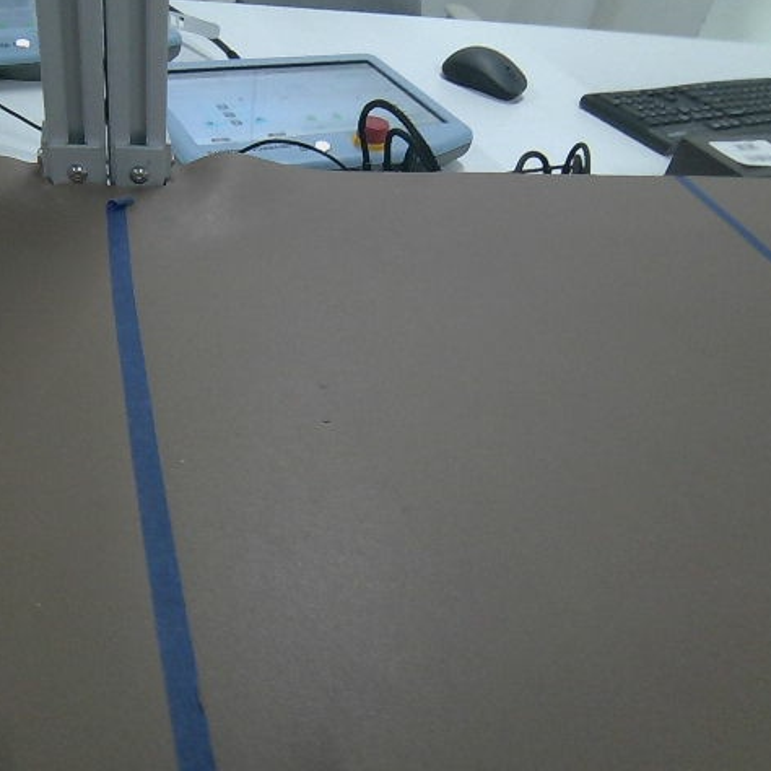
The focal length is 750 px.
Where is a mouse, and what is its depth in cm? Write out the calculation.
Pixel: (475, 67)
Edges: (449, 57), (525, 84)
Size in the image = sqrt((525 - 449)**2 + (84 - 57)**2) = 81 px
Physical size ~ 9.5 cm
Depth = focal length * physical size / size in the image = 750 * 9.5 / 81 = 88.0 cm
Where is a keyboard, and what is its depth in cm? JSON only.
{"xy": [768, 104], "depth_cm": 94.1}
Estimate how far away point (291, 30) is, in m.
0.955
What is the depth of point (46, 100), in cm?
39.1
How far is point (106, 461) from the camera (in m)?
0.281
